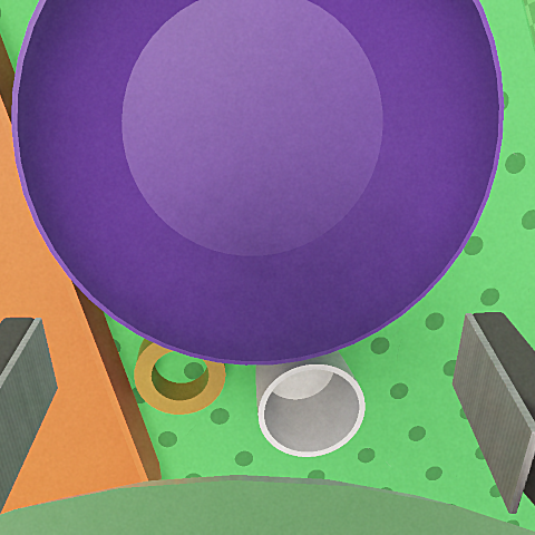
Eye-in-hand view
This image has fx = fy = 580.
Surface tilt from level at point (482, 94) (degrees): 78 degrees
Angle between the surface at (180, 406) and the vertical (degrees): 88 degrees
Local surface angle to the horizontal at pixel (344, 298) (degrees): 61 degrees
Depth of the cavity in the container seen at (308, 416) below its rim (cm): 4.7 centimeters
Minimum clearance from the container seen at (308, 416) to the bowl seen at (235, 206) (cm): 1.2 centimeters
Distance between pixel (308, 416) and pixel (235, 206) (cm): 13.1 centimeters
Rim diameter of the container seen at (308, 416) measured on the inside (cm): 5.0 centimeters
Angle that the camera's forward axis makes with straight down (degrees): 21 degrees
